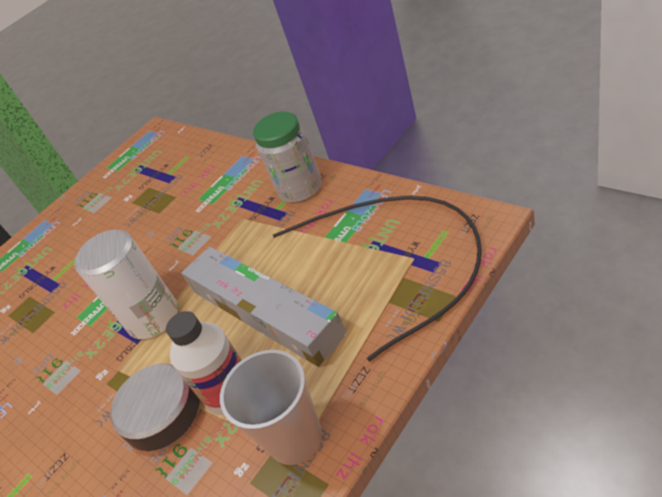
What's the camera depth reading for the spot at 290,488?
564mm

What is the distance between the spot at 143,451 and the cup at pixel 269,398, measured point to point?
146mm

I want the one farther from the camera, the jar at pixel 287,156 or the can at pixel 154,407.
the jar

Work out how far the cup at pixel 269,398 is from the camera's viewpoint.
589mm

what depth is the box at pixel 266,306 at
668mm

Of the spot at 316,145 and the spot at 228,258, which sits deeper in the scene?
the spot at 316,145

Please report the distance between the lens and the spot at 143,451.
625mm

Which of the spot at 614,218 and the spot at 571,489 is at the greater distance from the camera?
the spot at 614,218

